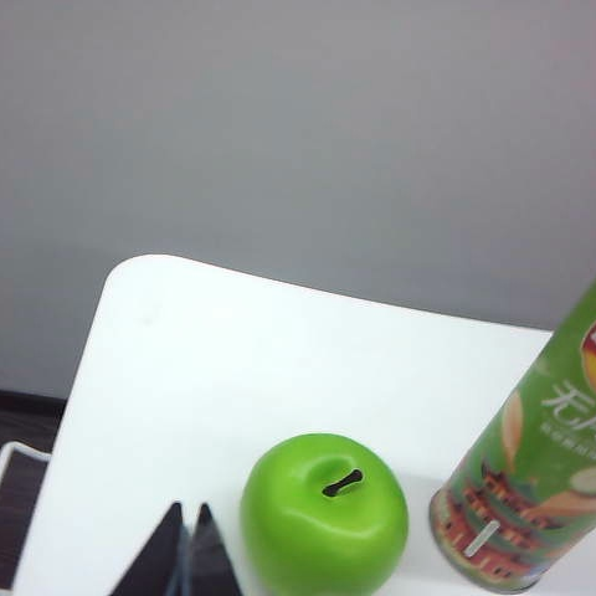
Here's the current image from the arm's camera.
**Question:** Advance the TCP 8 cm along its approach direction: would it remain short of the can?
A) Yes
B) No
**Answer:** A)

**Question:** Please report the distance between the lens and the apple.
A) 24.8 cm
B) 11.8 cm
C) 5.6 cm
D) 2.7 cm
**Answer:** A)

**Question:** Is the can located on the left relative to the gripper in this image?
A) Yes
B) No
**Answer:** B)

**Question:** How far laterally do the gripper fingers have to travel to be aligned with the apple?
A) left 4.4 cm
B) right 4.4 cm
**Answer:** B)

